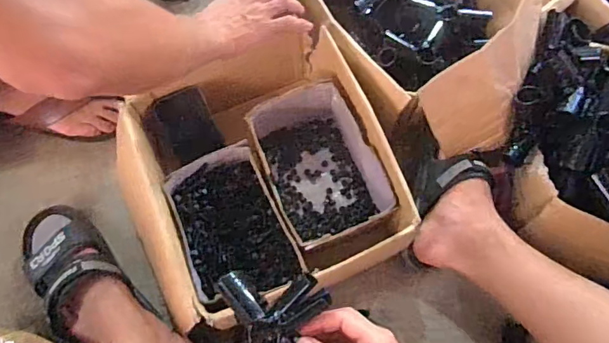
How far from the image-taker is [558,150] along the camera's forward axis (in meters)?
0.616

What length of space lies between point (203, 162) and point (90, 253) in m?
0.193

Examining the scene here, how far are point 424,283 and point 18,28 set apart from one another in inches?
23.08

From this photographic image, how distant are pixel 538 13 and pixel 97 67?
583 millimetres

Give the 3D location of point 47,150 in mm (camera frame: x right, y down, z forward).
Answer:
(-414, -34, 769)

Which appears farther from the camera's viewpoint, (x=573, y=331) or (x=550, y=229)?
(x=550, y=229)

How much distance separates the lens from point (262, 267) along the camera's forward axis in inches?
24.84

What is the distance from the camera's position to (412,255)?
663 mm

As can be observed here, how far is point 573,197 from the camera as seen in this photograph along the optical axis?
608 millimetres

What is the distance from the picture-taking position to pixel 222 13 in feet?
2.003

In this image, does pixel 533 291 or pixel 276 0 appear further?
pixel 276 0

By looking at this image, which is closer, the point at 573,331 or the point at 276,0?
the point at 573,331

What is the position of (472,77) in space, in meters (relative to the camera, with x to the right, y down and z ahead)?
(0.210, -0.117, 0.598)

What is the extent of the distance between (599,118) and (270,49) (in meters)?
0.461

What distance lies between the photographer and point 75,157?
2.518ft

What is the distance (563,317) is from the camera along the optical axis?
0.554 m

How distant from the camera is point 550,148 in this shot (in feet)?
2.047

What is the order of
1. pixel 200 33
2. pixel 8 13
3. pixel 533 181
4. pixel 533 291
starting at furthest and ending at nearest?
pixel 533 181 → pixel 533 291 → pixel 200 33 → pixel 8 13

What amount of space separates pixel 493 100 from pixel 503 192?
15.6 cm

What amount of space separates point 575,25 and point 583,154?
19.6cm

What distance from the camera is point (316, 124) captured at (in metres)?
0.751

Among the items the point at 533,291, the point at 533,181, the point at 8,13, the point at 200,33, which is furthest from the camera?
the point at 533,181

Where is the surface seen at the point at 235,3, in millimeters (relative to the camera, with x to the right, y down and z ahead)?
(-90, -219, 623)
